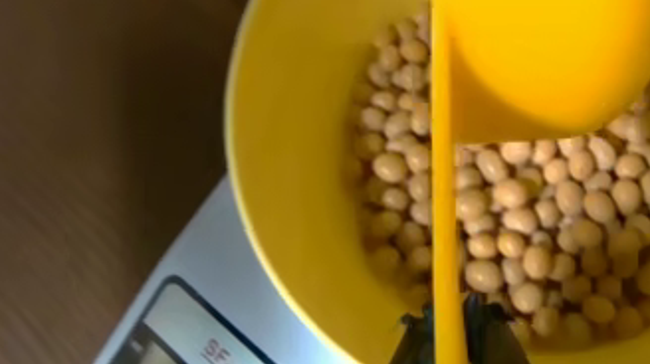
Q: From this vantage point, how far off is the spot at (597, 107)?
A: Approximately 9.5cm.
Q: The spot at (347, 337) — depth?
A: I'd say 11.7cm.
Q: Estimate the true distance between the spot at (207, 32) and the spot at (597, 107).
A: Roughly 17.3cm in a straight line.
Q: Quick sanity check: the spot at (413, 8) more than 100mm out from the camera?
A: Yes.
